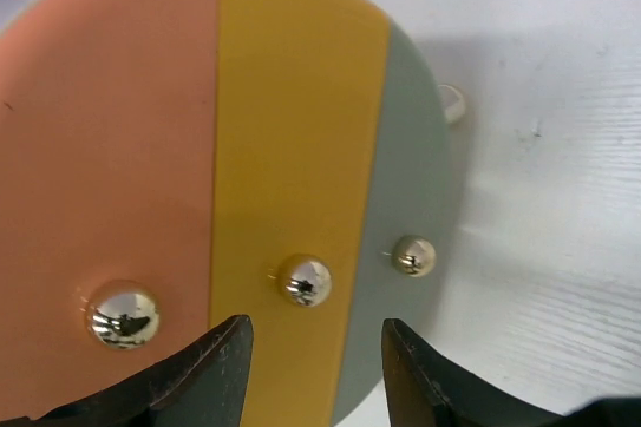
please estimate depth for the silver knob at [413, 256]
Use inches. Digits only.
9.5

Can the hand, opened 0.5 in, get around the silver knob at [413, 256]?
no

